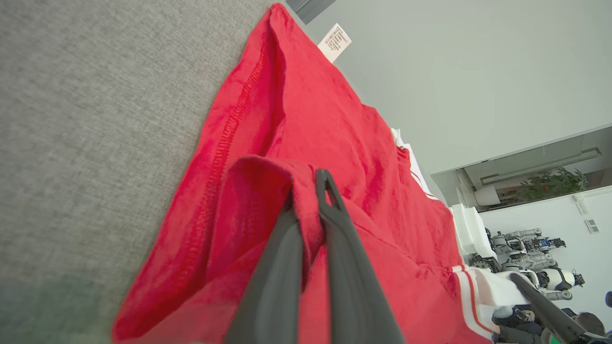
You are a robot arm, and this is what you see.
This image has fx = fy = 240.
The distance from the camera to the spot at pixel (x=476, y=173) exceeds that to the spot at pixel (x=224, y=26) by 13 feet.
The segment joining the spot at pixel (x=566, y=153) and the spot at pixel (x=156, y=69) has a length of 18 feet.
The camera is separated from the spot at pixel (x=566, y=153) by 11 feet.
